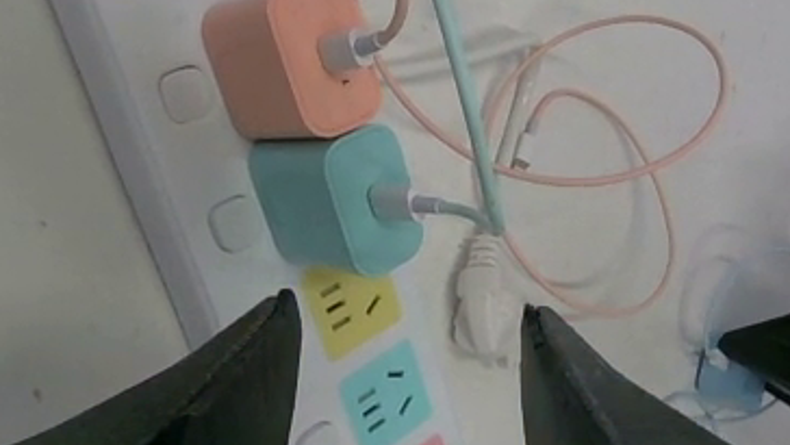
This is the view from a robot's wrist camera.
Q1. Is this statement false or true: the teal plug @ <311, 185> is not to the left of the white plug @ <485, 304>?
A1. false

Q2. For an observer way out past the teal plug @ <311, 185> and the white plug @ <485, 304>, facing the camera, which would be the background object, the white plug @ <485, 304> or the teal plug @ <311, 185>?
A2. the teal plug

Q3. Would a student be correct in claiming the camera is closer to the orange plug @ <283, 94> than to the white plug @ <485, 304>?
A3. yes

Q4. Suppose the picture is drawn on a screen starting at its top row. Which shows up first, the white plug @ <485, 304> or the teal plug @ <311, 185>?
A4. the teal plug

